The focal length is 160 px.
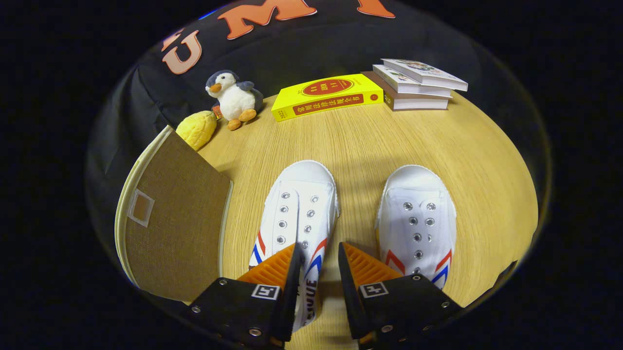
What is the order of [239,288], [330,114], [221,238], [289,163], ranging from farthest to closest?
[330,114]
[289,163]
[221,238]
[239,288]

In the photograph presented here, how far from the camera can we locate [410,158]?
211mm

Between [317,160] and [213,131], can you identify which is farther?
[213,131]

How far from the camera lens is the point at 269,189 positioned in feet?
0.770

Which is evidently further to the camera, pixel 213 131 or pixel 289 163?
pixel 213 131

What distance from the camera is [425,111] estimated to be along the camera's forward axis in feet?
0.892

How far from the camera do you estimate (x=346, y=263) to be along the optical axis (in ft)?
0.339

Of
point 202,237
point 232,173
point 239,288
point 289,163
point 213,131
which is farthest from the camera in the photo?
point 213,131

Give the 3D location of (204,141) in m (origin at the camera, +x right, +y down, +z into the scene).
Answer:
(-0.363, -0.148, 0.409)

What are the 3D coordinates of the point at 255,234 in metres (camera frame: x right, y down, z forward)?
(-0.082, 0.082, 0.193)

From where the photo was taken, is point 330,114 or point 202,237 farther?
point 330,114

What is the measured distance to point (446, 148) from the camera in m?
0.203

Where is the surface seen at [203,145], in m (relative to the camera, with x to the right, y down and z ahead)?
(-0.374, -0.137, 0.416)

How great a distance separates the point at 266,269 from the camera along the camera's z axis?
0.093 m

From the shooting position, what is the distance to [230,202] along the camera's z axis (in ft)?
0.781

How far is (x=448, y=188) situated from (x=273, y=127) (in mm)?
380

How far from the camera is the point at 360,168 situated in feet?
0.726

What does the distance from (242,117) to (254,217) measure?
339 millimetres

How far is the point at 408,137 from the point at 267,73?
0.616 metres

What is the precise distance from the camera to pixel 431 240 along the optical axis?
0.339 feet

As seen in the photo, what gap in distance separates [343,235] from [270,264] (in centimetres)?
9.4

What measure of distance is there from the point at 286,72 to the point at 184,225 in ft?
2.204

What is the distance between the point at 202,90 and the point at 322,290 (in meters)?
0.980
